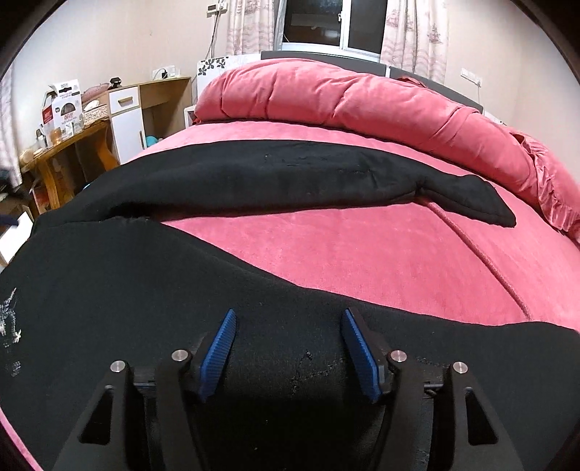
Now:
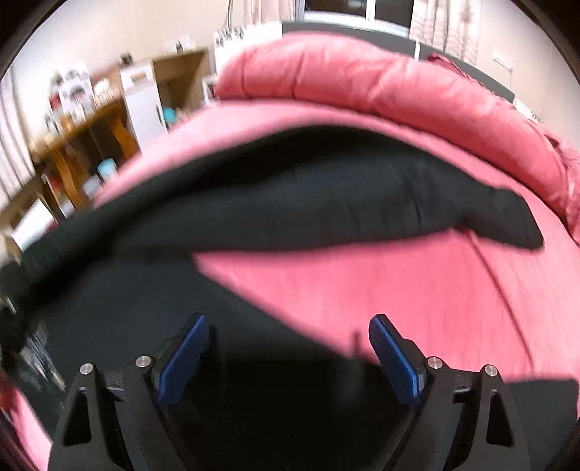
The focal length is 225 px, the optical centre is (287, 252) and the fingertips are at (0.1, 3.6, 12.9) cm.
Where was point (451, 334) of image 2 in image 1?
[424, 282]
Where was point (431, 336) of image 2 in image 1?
[401, 284]
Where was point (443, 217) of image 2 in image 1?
[400, 186]
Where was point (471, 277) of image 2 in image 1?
[437, 236]
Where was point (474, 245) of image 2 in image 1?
[437, 211]
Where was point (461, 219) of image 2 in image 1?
[419, 188]
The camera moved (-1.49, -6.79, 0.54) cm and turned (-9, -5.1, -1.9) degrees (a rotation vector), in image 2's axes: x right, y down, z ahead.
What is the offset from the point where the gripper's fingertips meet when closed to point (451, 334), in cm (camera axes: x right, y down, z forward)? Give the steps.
In image 1: (424, 282)
Lens distortion: too large to triangulate
Estimated depth ≈ 14.8 cm
Right of the camera ≈ 14.5 cm
Down from the camera ≈ 7.3 cm
Offset = (right, down, depth) - fingertips = (14.5, 7.3, 14.8) - (0.1, 3.6, 12.9) = (14.4, 3.7, 1.9) cm
Would closing now pinch that exact spot? no
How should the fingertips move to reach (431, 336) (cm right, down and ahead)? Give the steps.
In image 1: (401, 284)
Lens distortion: too large to triangulate
Estimated depth ≈ 14.7 cm
Right of the camera ≈ 11.8 cm
Down from the camera ≈ 6.9 cm
Offset = (right, down, depth) - fingertips = (11.8, 6.9, 14.7) - (0.1, 3.6, 12.9) = (11.7, 3.3, 1.8) cm
Would closing now pinch that exact spot? no
